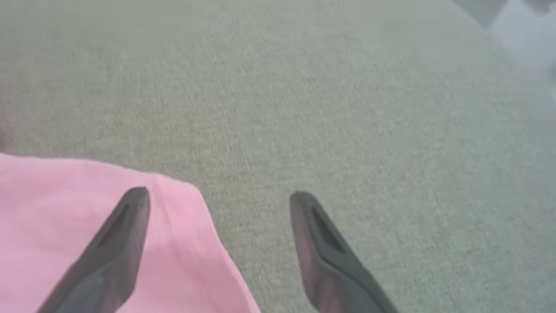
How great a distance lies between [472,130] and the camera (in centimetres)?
26.1

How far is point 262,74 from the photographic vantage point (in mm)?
267

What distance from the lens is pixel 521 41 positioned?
38.21 inches

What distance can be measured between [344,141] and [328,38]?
11.0 cm

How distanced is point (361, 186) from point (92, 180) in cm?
14.5

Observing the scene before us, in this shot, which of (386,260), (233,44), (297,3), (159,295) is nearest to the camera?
(159,295)

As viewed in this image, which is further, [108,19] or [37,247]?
[108,19]

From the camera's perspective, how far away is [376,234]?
200mm

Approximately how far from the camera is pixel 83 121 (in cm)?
21.5

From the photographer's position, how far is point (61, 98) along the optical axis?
225 mm

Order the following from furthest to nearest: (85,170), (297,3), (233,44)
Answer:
1. (297,3)
2. (233,44)
3. (85,170)

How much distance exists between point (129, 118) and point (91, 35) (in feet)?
0.345

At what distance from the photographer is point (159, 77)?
250 millimetres

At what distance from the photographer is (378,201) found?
213mm

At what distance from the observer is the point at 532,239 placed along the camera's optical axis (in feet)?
0.698

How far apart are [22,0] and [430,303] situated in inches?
15.57

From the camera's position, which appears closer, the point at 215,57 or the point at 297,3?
the point at 215,57

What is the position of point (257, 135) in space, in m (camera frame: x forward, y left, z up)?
(0.229, 0.013, 0.013)

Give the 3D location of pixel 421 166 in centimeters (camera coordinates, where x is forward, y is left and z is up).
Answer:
(23.4, -8.3, -0.6)

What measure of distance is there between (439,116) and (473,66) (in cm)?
7.4

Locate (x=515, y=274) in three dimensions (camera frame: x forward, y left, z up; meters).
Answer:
(0.199, -0.114, -0.058)

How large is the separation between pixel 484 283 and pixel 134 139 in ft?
0.650
